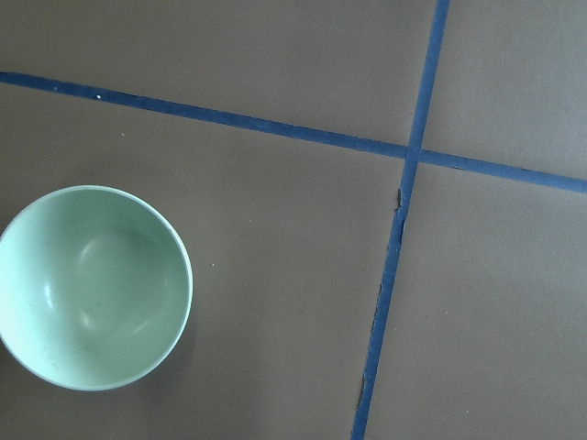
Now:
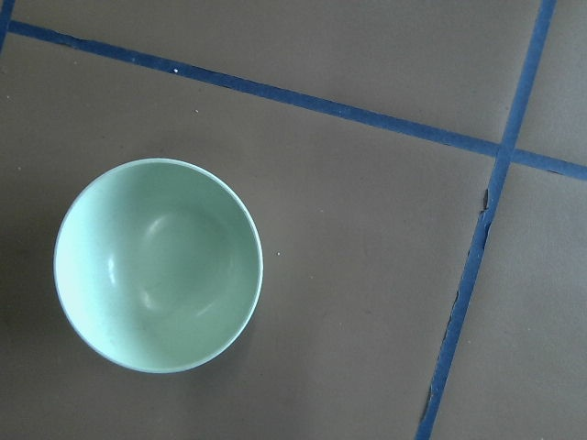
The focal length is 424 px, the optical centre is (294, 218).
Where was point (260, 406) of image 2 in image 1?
[208, 410]
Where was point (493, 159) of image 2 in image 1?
[403, 161]
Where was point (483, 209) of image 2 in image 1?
[397, 207]
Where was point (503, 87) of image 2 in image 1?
[406, 94]
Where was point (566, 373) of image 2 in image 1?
[483, 349]
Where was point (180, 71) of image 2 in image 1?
[102, 97]
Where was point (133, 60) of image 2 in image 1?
[55, 89]
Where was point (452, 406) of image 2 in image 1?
[385, 390]
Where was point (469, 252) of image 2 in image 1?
[388, 247]
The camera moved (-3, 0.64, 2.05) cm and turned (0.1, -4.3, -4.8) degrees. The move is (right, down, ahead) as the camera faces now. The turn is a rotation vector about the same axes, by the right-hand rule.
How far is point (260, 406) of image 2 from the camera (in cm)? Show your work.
In image 1: (208, 410)
Lens distortion: small
Without the rotation = (208, 410) rotated by (-0.1, 4.3, 4.8) degrees = (225, 402)
Disparity in x = 225 - 260 = -35 px
Pixels from centre = 225 - 294 = -69 px
Depth = (focal length * move right - pixels from centre * move ahead) / disparity = (424 * (-3) - (-69) * 2.05) / (-35) = (-1272 - (-141.45)) / (-35) = -1130.55 / (-35) = 32.3 cm
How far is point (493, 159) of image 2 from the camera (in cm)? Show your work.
In image 1: (403, 161)
Lens distortion: small
Without the rotation = (403, 161) rotated by (-0.1, 4.3, 4.8) degrees = (442, 171)
Disparity in x = 442 - 493 = -51 px
Pixels from centre = 442 - 294 = 148 px
Depth = (focal length * move right - pixels from centre * move ahead) / disparity = (424 * (-3) - 148 * 2.05) / (-51) = (-1272 - 303.4) / (-51) = -1575.4 / (-51) = 30.9 cm
